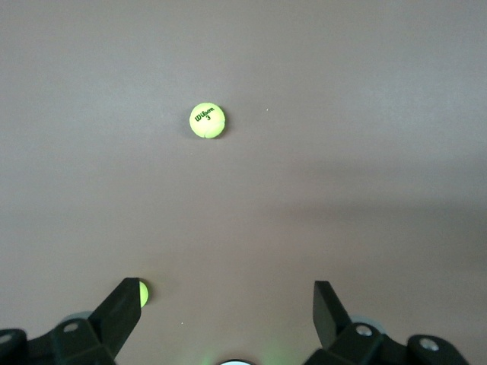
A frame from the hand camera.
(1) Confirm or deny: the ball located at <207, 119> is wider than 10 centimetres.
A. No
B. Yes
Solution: A.
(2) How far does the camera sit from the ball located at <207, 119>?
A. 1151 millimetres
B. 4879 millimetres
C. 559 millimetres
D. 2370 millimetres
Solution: C.
